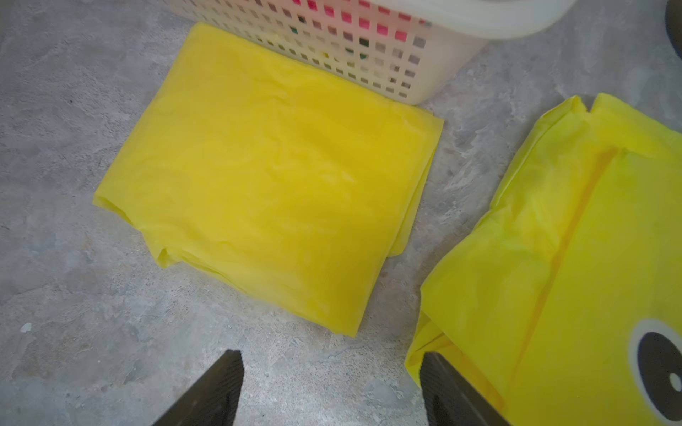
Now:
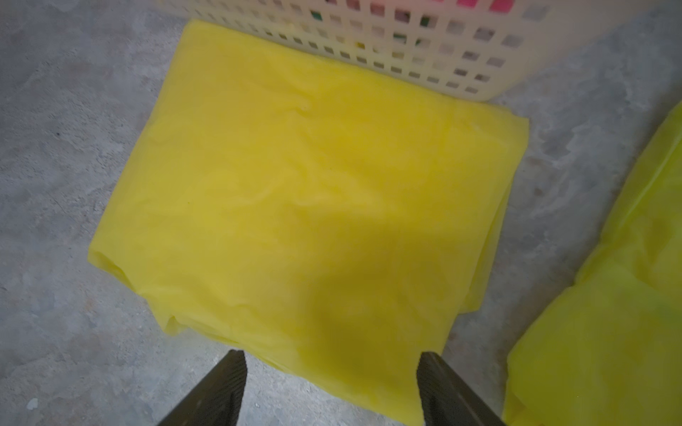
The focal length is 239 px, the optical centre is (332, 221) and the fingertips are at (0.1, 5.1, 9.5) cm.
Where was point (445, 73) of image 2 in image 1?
[383, 80]
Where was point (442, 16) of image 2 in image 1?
[371, 39]
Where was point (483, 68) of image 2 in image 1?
[404, 78]
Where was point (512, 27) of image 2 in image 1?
[410, 50]
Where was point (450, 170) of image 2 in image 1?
[386, 150]
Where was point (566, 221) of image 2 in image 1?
[468, 194]
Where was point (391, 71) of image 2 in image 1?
[348, 76]
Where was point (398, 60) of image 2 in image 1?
[351, 68]
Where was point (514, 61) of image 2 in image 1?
[419, 73]
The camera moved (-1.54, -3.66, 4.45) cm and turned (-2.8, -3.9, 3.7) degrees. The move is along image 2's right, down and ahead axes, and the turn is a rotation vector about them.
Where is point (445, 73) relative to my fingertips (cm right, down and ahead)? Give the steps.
In image 1: (383, 80)
Lens distortion: small
Without the rotation = (383, 80) rotated by (2.8, 3.9, -3.7) degrees = (392, 58)
Disparity in x = 392 − 445 = -53 px
Pixels from centre = 392 − 332 = 60 px
Depth = (focal length × move right − pixels from centre × move ahead) / disparity = (239 × (-1.54) − 60 × 4.45) / (-53) = (-368.06 − 267) / (-53) = -635.06 / (-53) = 12.0 cm
Right of the camera ≈ 5.7 cm
Down from the camera ≈ -7.0 cm
Offset = (right, down, depth) − fingertips = (5.7, -7.0, 12.0) − (0.1, 5.1, 9.5) = (5.6, -12.1, 2.5) cm
If I closed now, would that point be between the fingertips? no
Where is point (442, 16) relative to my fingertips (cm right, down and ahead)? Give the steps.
In image 1: (371, 39)
Lens distortion: small
Without the rotation = (371, 39) rotated by (2.8, 3.9, -3.7) degrees = (377, 15)
Disparity in x = 377 − 442 = -65 px
Pixels from centre = 377 − 332 = 45 px
Depth = (focal length × move right − pixels from centre × move ahead) / disparity = (239 × (-1.54) − 45 × 4.45) / (-65) = (-368.06 − 200.25) / (-65) = -568.31 / (-65) = 8.7 cm
Right of the camera ≈ 4.0 cm
Down from the camera ≈ -7.0 cm
Offset = (right, down, depth) − fingertips = (4.0, -7.0, 8.7) − (0.1, 5.1, 9.5) = (3.9, -12.1, -0.8) cm
If I closed now, would that point be between the fingertips? no
